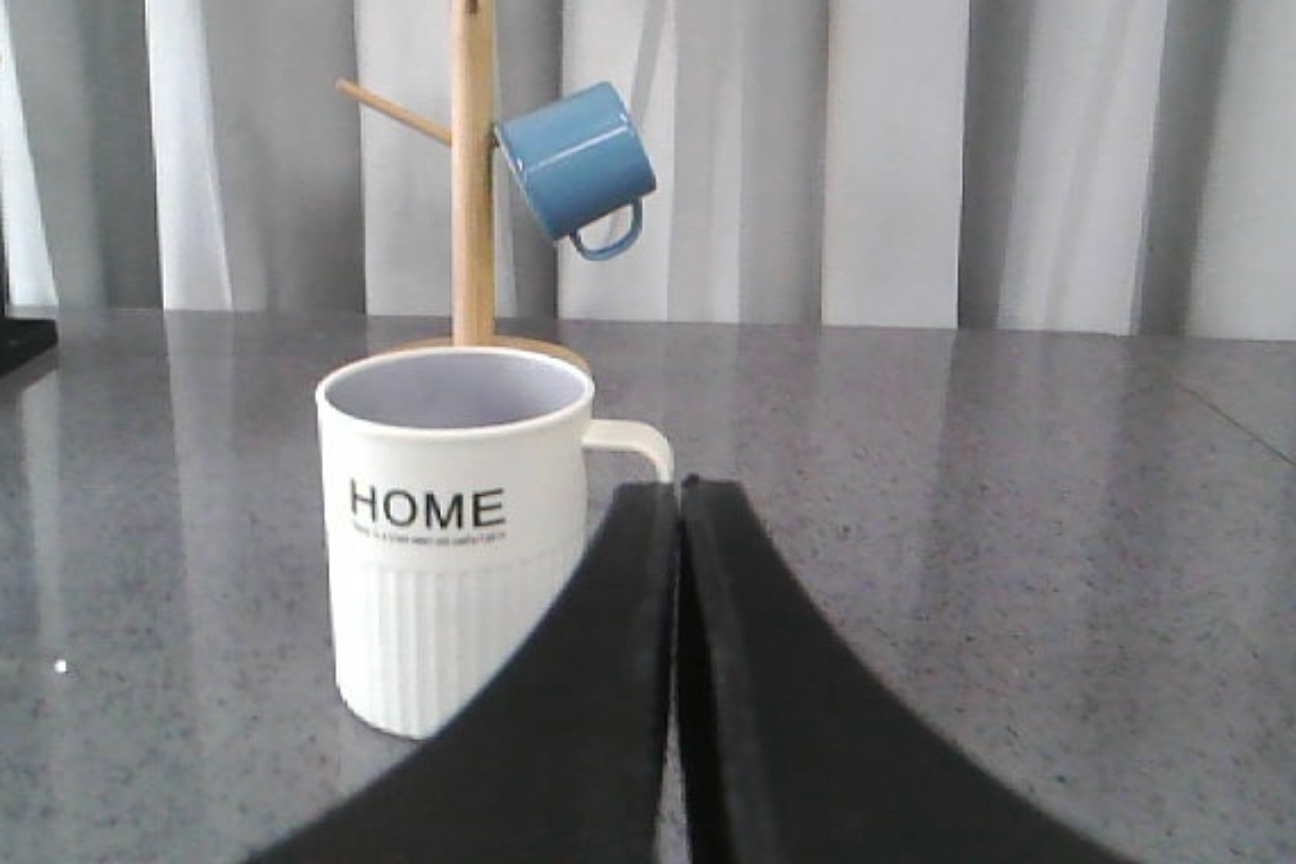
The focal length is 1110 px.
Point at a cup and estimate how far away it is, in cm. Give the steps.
Location: (457, 495)
Endpoints: (331, 610), (559, 360)
Apparent size = sqrt((559 - 331)^2 + (610 - 360)^2) = 338 px
Physical size ≈ 10.2 cm
Depth = focal length * physical size / apparent size = 1110 * 10.2 / 338 = 33.5 cm
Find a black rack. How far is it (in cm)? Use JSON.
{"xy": [7, 341], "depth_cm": 64.4}
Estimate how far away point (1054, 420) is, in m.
0.628
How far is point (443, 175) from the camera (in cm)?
74.7
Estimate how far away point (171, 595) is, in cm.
40.9
